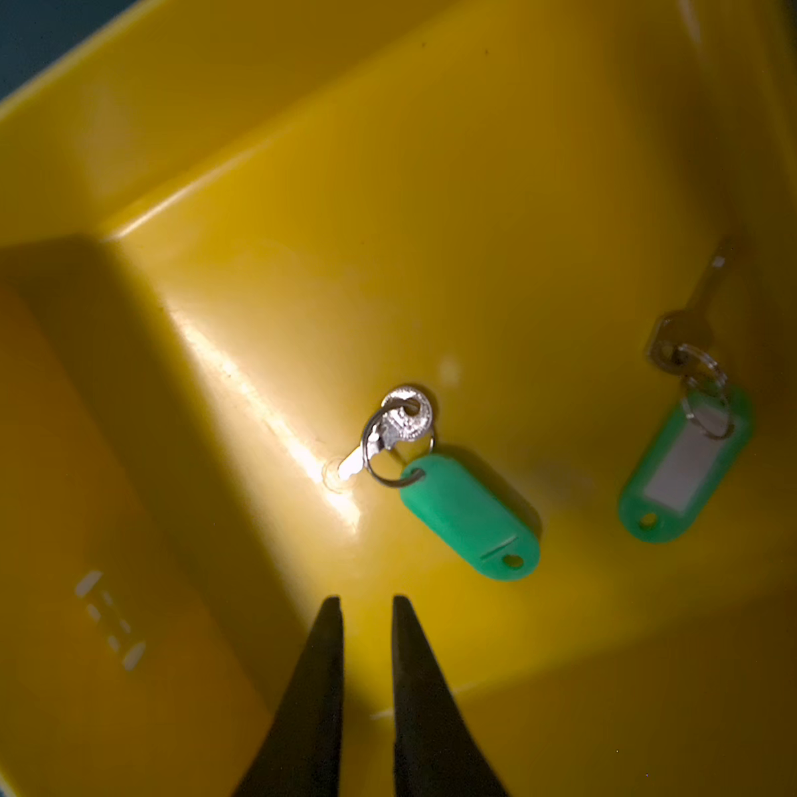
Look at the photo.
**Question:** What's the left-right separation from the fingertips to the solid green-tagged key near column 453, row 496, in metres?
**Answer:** right by 0.027 m

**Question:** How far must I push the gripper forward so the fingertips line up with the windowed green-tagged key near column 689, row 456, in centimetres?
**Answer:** roughly 4.2 cm

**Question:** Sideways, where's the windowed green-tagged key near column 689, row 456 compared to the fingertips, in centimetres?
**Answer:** right by 9.2 cm

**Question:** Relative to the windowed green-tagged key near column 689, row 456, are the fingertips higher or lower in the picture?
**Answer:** lower

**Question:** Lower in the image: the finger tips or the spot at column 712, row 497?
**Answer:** the finger tips

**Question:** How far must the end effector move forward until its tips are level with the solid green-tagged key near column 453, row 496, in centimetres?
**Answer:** roughly 4.1 cm

